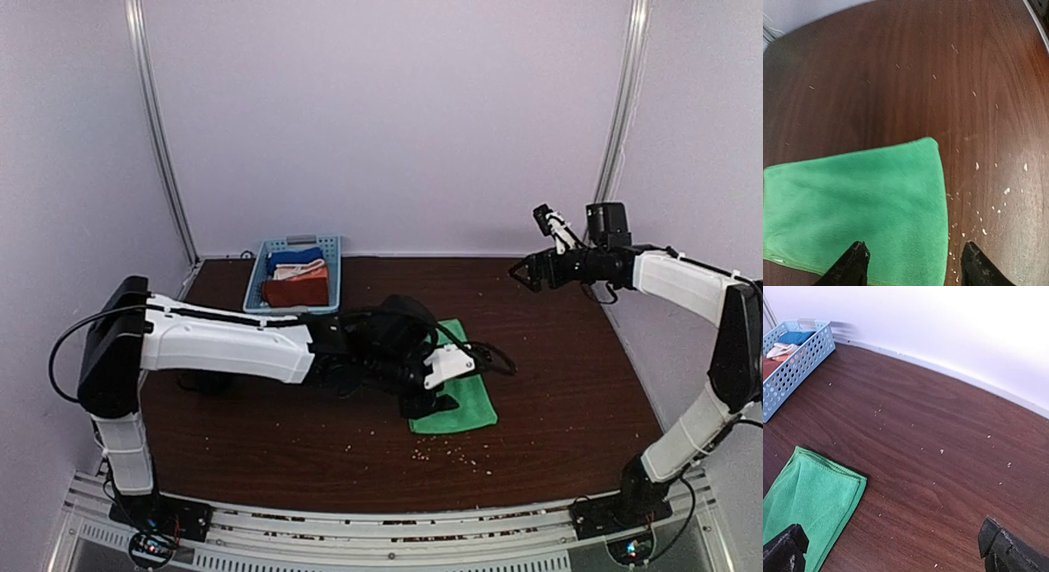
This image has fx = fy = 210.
Question: Quick one: is the basket at [795, 361] leftward of the tool tip?
Answer: yes

Question: Distance from the jaw tips to the basket at [795, 361] along the approach axis (mm)?
Answer: 372 mm

